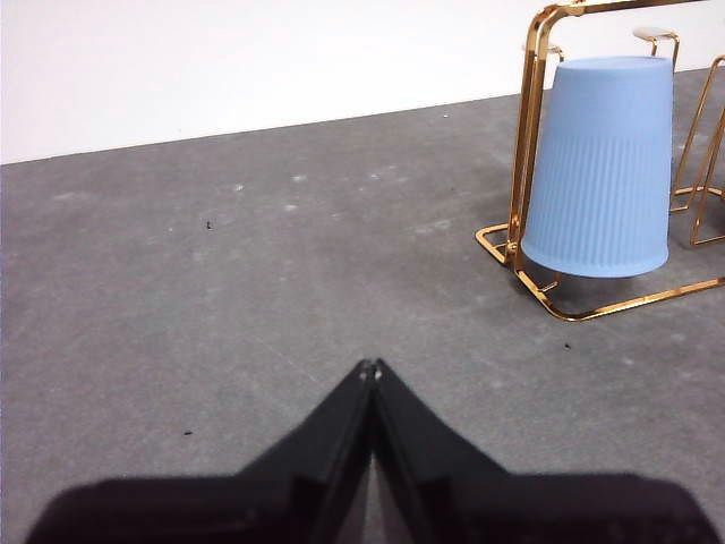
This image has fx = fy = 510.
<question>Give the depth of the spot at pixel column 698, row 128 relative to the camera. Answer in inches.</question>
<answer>I'd estimate 23.2in.</answer>
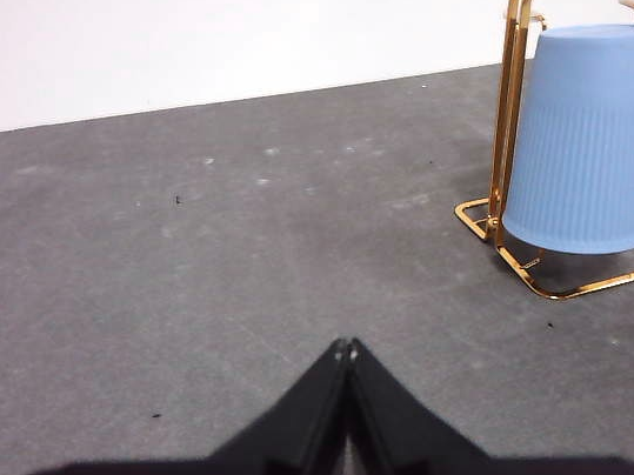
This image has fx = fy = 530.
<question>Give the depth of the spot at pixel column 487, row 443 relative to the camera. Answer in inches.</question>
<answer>I'd estimate 9.4in.</answer>
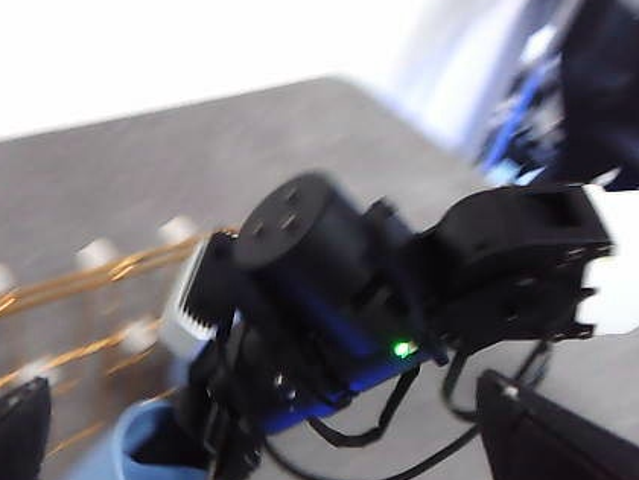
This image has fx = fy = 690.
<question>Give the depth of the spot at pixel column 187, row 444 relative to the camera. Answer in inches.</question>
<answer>I'd estimate 16.1in.</answer>
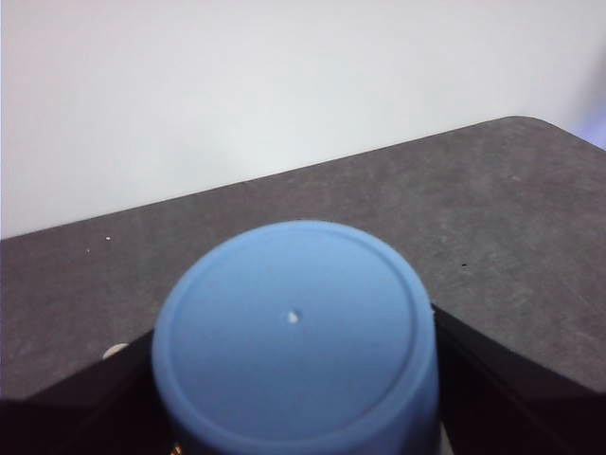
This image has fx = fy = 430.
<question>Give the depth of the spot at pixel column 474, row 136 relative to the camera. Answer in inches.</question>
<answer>I'd estimate 29.8in.</answer>
